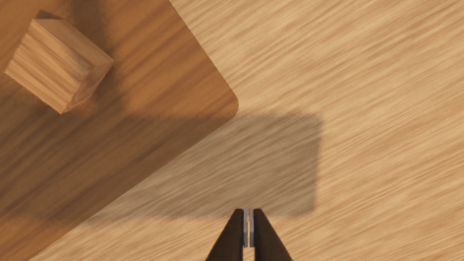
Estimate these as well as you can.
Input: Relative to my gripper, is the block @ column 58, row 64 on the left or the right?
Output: Left.
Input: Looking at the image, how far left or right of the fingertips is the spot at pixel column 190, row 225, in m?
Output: 0.041 m to the left.
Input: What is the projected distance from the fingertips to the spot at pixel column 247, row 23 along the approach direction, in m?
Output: 0.059 m.
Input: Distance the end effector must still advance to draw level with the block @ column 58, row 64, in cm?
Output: 2.5 cm.
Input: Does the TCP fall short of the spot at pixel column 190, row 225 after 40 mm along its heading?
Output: Yes.
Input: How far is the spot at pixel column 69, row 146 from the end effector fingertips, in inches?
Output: 5.0 in.
